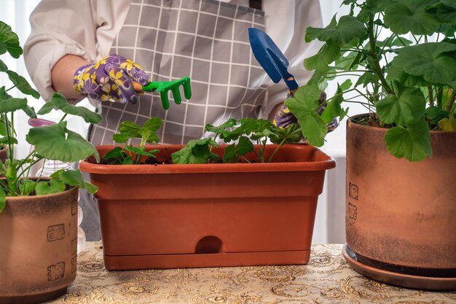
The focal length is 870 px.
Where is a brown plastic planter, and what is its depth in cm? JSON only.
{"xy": [208, 211], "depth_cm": 126.6}
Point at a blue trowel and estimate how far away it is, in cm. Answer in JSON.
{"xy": [271, 57], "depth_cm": 136.0}
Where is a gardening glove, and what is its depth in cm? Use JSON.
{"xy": [110, 79], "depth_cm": 161.5}
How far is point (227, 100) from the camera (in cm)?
190.6
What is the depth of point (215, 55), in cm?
190.6
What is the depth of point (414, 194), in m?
1.197
